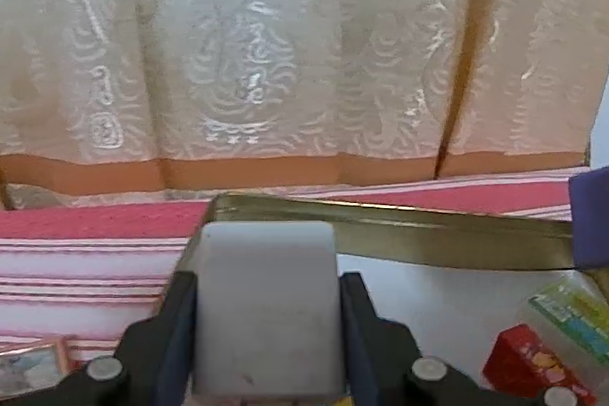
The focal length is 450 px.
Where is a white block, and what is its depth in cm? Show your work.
Location: (268, 310)
Endpoints: (196, 314), (339, 308)
Size in the image = sqrt((339 - 196)**2 + (314 - 308)**2) = 143 px
True size ~ 3.5 cm
Depth = focal length * true size / size in the image = 450 * 3.5 / 143 = 11.0 cm
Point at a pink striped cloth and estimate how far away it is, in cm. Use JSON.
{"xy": [62, 243], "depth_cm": 31.3}
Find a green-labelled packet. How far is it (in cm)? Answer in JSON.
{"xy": [584, 320], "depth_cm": 19.9}
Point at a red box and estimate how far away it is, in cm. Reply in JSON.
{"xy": [533, 364], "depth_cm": 17.2}
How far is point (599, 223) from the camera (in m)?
0.137
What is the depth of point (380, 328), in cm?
9.3
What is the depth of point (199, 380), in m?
0.096
